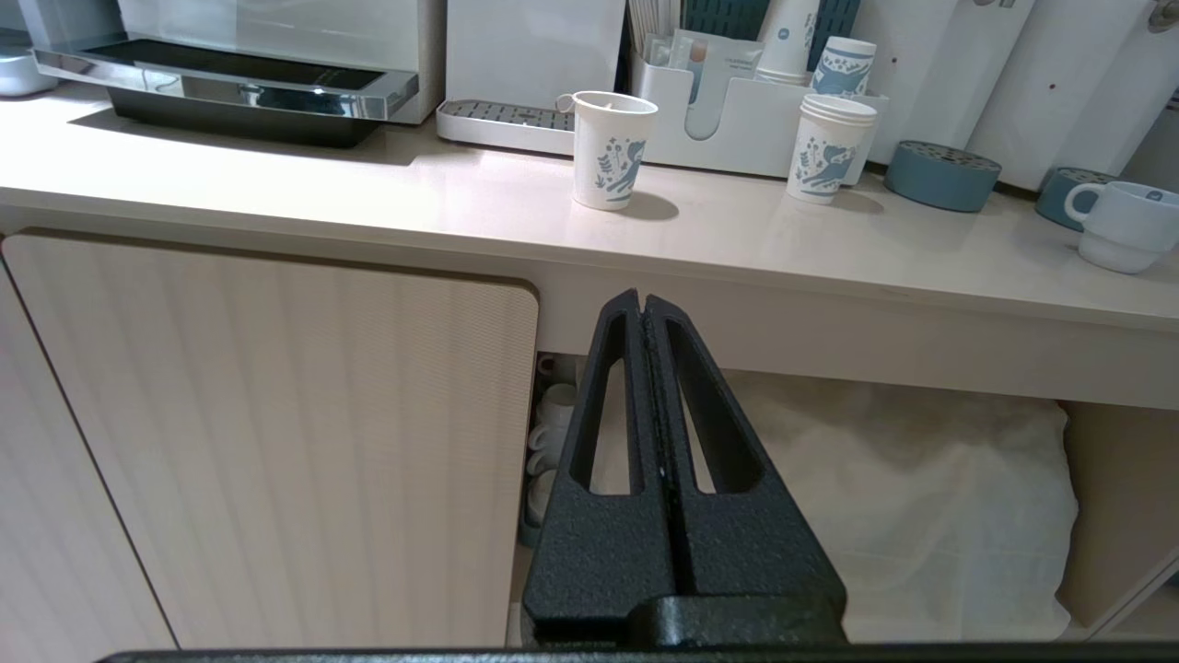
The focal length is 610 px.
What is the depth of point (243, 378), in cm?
52.3
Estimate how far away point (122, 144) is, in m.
0.53
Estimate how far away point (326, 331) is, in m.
0.50
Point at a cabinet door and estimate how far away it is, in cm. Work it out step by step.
Location: (266, 431)
Edges: (86, 436), (516, 481)
Span in pixels = sqrt((516 - 86)**2 + (481 - 436)**2) = 432 px
Actual span ~ 40.3 cm
Distance = focal length * actual span / span in pixels = 610 * 40.3 / 432 = 56.9 cm
